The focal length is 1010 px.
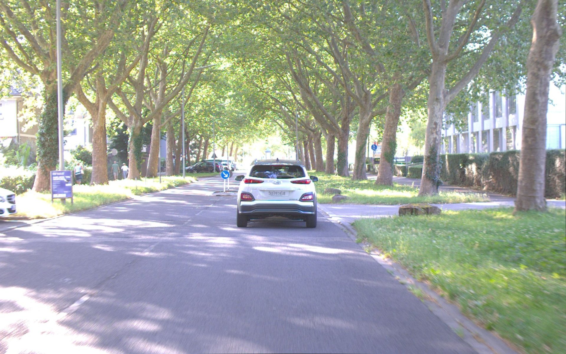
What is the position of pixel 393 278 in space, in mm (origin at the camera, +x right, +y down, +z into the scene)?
(1476, 1370, 13205)

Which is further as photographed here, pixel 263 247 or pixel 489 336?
pixel 263 247

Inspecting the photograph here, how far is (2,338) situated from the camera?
8679mm

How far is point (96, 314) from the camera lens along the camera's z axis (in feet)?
32.7

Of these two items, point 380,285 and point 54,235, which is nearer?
point 380,285

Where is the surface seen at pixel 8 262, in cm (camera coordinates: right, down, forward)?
(-404, 132, 1498)

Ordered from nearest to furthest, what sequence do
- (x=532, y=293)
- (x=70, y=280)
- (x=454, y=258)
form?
1. (x=532, y=293)
2. (x=70, y=280)
3. (x=454, y=258)

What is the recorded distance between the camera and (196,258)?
15758 mm

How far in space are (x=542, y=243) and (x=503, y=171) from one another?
3282cm

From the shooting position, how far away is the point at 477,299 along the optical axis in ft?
33.8

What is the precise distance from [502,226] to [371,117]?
47131 mm

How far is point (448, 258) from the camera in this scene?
1402cm

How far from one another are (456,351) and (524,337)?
1.86ft

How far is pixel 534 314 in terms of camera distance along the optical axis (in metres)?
9.14

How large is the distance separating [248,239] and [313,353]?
11636 mm

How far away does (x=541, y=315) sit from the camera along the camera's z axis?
909 centimetres

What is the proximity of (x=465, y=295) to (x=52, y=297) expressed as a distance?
4.57 meters

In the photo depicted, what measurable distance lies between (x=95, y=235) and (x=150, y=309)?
34.4ft

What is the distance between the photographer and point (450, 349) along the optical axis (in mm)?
8369

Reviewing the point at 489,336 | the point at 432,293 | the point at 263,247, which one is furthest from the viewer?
the point at 263,247

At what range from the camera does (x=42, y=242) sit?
751 inches

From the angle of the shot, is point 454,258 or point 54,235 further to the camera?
point 54,235

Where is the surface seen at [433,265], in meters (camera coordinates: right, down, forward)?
(2.06, 1.23, 13.63)
